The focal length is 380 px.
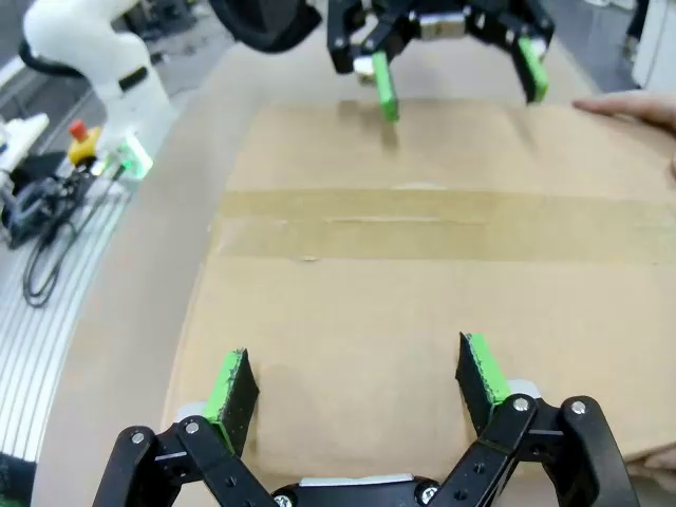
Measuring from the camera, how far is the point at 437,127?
0.235m

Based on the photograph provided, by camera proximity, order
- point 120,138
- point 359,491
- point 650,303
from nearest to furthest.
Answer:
point 359,491, point 650,303, point 120,138

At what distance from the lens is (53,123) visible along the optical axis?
2.391 meters

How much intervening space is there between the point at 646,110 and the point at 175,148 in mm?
502

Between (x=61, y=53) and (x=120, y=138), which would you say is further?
(x=120, y=138)

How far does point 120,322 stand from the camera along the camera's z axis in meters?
0.302

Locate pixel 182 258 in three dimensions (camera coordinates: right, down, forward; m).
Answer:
(-0.145, -0.003, 0.336)

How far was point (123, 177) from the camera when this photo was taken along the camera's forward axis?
602 mm

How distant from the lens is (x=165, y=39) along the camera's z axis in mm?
2956

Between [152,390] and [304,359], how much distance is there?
178mm

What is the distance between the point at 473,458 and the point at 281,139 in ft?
0.719

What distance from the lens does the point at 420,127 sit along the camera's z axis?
236mm

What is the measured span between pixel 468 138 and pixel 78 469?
37.8 cm

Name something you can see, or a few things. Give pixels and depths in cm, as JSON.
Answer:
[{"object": "cardboard", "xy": [423, 264], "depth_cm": 17.7}]

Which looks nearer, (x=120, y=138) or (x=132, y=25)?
(x=120, y=138)

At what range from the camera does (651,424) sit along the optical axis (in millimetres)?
114

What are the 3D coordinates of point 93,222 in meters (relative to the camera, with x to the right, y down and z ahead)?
(-0.440, -0.070, 0.592)

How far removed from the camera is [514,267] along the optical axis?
0.170 meters
